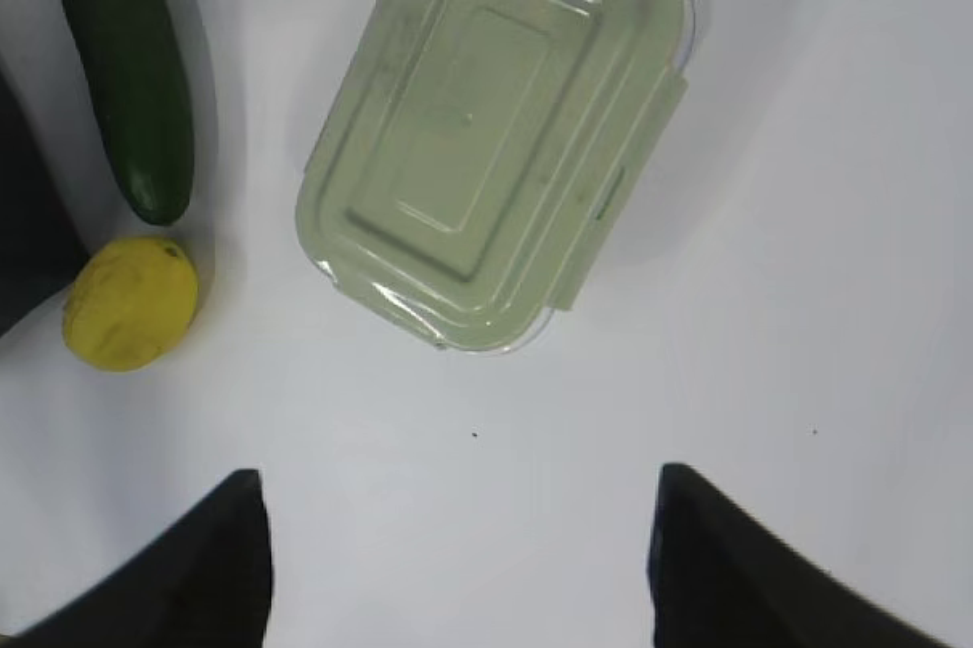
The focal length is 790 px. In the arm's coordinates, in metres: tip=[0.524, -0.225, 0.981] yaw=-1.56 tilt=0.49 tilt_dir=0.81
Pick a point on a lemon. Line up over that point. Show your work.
Lemon: pixel (129, 311)
Spot straight below the gripper: (625, 376)
Gap right in the picture ~ -0.201 m
Gap up in the picture ~ 0.025 m
Picture right, in the arm's axes = (cos(yaw), sin(yaw)) = (cos(-1.56), sin(-1.56)) = (0.011, -1.000)
Picture up, in the arm's axes = (-sin(yaw), cos(yaw)) = (1.000, 0.011)
Move = gap right * picture right + gap up * picture up = -0.201 * (0.011, -1.000) + 0.025 * (1.000, 0.011) = (0.023, 0.201) m
Goal = tip + move = (0.524, -0.225) + (0.023, 0.201) = (0.547, -0.024) m
Length of the move = sqrt(0.023**2 + 0.201**2) = 0.202 m
Lined up already (within 0.02 m)? 0.202 >= 0.02, so no
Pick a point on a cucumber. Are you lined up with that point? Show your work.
Cucumber: pixel (126, 39)
Spot straight below the gripper: (625, 376)
Gap right in the picture ~ -0.204 m
Gap up in the picture ~ 0.138 m
Picture right, in the arm's axes = (cos(yaw), sin(yaw)) = (cos(-1.56), sin(-1.56)) = (0.011, -1.000)
Picture up, in the arm's axes = (-sin(yaw), cos(yaw)) = (1.000, 0.011)
Move = gap right * picture right + gap up * picture up = -0.204 * (0.011, -1.000) + 0.138 * (1.000, 0.011) = (0.136, 0.206) m
Goal = tip + move = (0.524, -0.225) + (0.136, 0.206) = (0.660, -0.019) m
Length of the move = sqrt(0.136**2 + 0.206**2) = 0.247 m
Lined up (within 0.02 m)? 0.247 >= 0.02, so no
